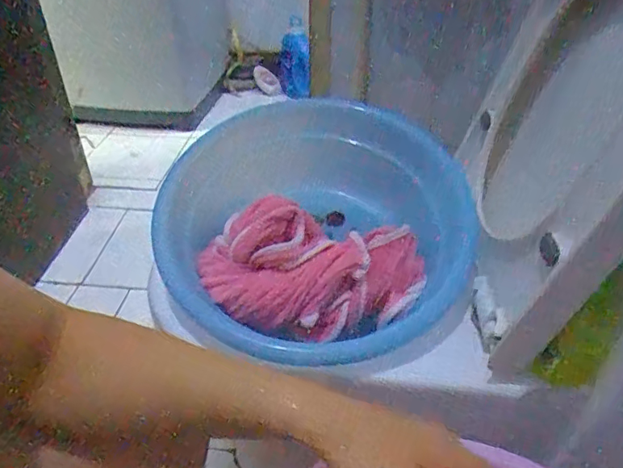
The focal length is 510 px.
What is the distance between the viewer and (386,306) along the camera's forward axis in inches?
22.15

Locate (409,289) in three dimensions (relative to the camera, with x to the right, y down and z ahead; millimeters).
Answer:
(109, 61, 563)

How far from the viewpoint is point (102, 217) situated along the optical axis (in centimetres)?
134.7

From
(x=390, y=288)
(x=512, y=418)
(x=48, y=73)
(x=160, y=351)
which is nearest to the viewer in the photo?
(x=160, y=351)

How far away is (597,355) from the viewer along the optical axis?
48.4 cm

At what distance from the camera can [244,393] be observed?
0.394 meters

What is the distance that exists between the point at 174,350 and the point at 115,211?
41.68 inches

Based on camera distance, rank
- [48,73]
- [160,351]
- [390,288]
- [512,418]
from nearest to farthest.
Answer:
[160,351], [512,418], [390,288], [48,73]

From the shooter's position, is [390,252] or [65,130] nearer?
[390,252]

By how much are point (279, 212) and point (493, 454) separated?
1.082 ft

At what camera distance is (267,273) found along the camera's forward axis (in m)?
0.581

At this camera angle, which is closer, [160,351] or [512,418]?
[160,351]

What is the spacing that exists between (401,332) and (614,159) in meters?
0.264

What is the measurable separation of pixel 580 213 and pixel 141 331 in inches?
18.75

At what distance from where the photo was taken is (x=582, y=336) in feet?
1.597

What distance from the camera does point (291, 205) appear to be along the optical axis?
0.599 metres

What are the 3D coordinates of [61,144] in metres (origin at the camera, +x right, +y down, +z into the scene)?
(-0.635, -0.229, 1.292)

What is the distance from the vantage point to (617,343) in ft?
1.556

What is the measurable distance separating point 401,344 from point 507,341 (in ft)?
0.347

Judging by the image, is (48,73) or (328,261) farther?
(48,73)

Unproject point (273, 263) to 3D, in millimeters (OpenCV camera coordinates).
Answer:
(-43, 34, 579)

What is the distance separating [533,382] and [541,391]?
1.1 centimetres

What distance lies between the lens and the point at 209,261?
597 mm
